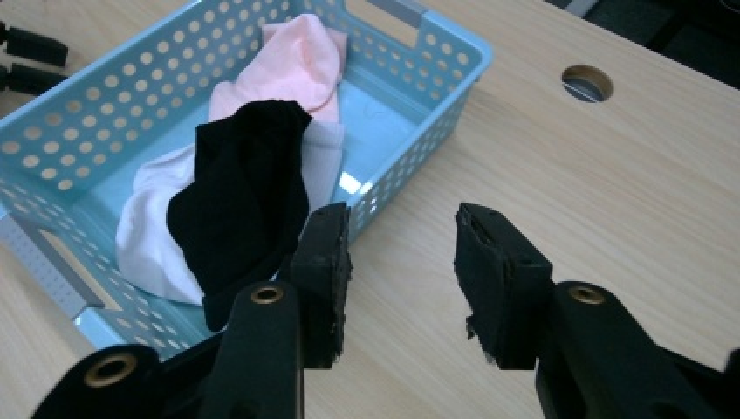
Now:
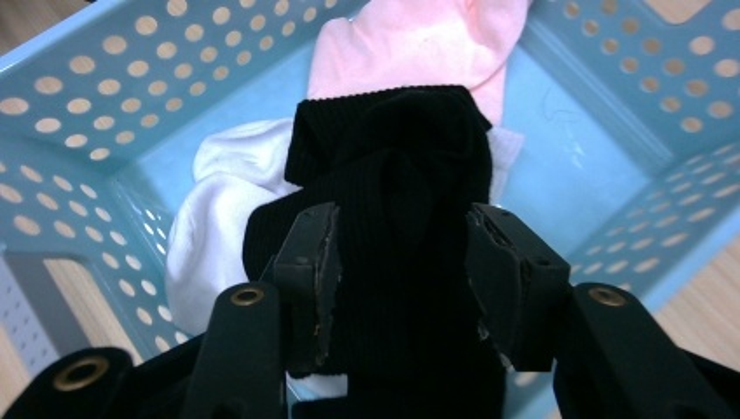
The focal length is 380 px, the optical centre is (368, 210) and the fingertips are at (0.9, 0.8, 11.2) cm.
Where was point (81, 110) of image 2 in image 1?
[52, 150]
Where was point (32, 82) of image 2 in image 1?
[22, 131]
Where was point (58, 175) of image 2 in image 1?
[37, 195]
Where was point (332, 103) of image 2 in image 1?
[215, 123]
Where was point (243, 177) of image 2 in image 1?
[167, 184]
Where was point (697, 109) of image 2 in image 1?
[445, 91]
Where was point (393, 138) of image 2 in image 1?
[248, 130]
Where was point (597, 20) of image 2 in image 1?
[382, 55]
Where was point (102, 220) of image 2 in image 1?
[69, 222]
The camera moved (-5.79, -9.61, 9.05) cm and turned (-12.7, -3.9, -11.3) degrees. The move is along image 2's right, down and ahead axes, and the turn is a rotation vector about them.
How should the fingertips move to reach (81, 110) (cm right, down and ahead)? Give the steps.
Match in image 1: (52, 150)
Lens distortion: small
With the camera's turn undone = (52, 150) rotated by (12.7, 3.9, 11.3) degrees = (97, 3)
Shift in y = 3 - 110 = -107 px
Pixels from centre = 3 - 210 = -207 px
Depth = (focal length × move down - pixels from centre × move ahead) / shift = (380 × (-9.61) - (-207) × 9.05) / (-107) = (-3651.8 - (-1873.35)) / (-107) = -1778.45 / (-107) = 16.6 cm
Right of the camera ≈ -12.7 cm
Down from the camera ≈ -4.4 cm
From the fingertips = (right, down, depth) - fingertips = (-12.7, -4.4, 16.6) - (0.9, 0.8, 11.2) = (-13.6, -5.2, 5.4) cm
Would the fingertips close on that exact spot? no
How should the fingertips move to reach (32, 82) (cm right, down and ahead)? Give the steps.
Match in image 1: (22, 131)
Lens distortion: small
With the camera's turn undone = (22, 131) rotated by (12.7, 3.9, 11.3) degrees = (68, -23)
Shift in y = -23 - 82 = -105 px
Pixels from centre = -23 - 210 = -233 px
Depth = (focal length × move down - pixels from centre × move ahead) / shift = (380 × (-9.61) - (-233) × 9.05) / (-105) = (-3651.8 - (-2108.65)) / (-105) = -1543.15 / (-105) = 14.7 cm
Right of the camera = (x - centre x) × depth / focal length = (32 - 368) × 14.7 / 380 = -13.0 cm
Down from the camera = (y - centre y) × depth / focal length = (82 - 210) × 14.7 / 380 = -5.0 cm
From the fingertips = (right, down, depth) - fingertips = (-13.0, -5.0, 14.7) - (0.9, 0.8, 11.2) = (-13.9, -5.8, 3.5) cm
Would the fingertips close on that exact spot? no
